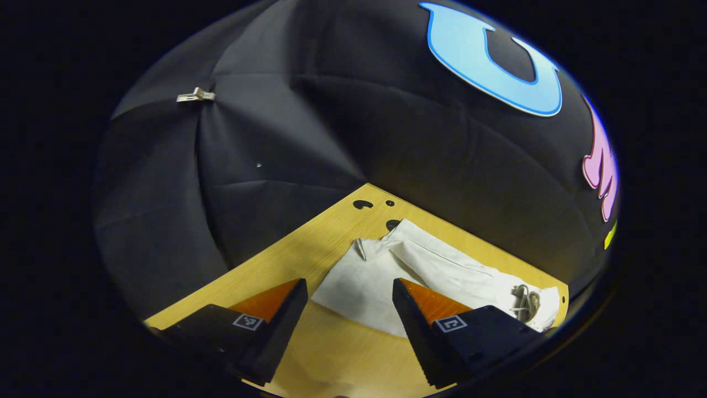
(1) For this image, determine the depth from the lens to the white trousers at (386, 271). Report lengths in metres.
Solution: 0.243
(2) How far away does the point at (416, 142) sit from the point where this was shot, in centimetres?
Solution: 33.7
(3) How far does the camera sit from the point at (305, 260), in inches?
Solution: 9.4
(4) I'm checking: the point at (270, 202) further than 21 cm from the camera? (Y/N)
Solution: Y
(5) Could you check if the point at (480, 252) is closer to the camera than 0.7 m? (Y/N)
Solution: Y
